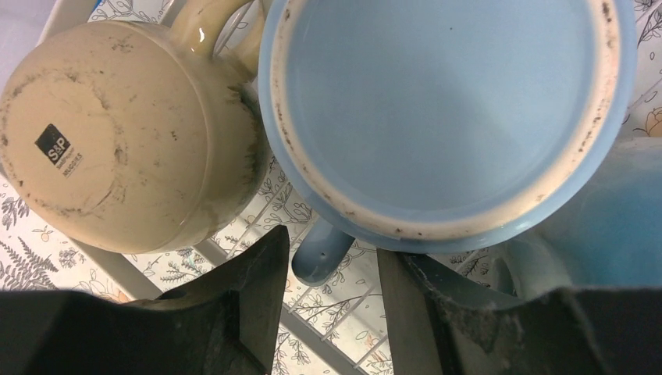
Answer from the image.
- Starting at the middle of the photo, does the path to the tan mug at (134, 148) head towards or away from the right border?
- Away from
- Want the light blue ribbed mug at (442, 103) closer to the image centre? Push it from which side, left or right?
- Right
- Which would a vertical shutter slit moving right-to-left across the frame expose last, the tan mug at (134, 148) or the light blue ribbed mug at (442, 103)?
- The tan mug
